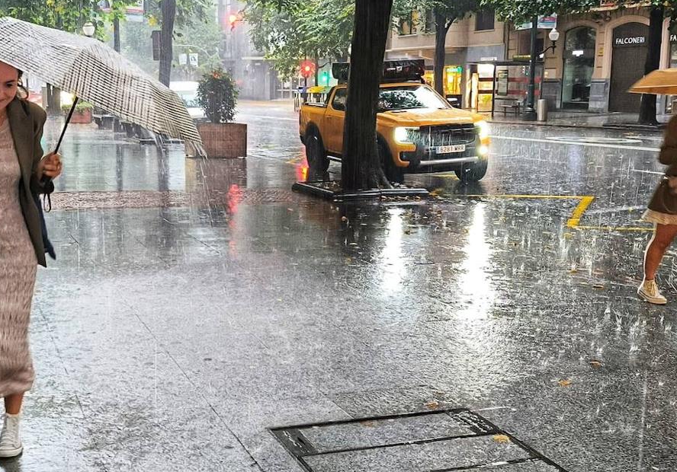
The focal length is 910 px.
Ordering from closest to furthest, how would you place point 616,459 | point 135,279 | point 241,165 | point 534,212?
point 616,459 → point 135,279 → point 534,212 → point 241,165

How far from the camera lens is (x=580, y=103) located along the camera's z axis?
4651cm

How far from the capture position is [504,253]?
30.7ft

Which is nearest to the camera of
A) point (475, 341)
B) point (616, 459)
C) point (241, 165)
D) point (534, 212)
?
point (616, 459)

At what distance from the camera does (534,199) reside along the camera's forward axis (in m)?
13.7

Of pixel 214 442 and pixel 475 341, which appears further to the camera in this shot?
pixel 475 341

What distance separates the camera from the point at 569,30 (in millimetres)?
46125

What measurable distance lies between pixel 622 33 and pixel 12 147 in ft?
142

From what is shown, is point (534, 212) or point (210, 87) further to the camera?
point (210, 87)

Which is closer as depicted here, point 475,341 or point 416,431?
point 416,431

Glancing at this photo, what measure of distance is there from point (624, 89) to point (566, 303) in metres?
38.9

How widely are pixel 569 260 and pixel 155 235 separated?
449cm

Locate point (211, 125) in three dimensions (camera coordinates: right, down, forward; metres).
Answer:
(-2.83, -2.46, 20.27)

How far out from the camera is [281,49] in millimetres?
48941

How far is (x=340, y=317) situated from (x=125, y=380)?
1950 millimetres

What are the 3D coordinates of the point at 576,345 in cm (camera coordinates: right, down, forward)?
(160, 74, 608)

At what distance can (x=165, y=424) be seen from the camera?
15.0 ft

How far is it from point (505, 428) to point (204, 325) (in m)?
2.57

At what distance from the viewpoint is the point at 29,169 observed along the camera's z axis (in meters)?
3.92

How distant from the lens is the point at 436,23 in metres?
46.0

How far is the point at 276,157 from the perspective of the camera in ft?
69.9

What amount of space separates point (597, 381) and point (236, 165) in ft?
46.4

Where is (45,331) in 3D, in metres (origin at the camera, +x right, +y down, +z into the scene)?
(-1.99, 0.65, 6.19)
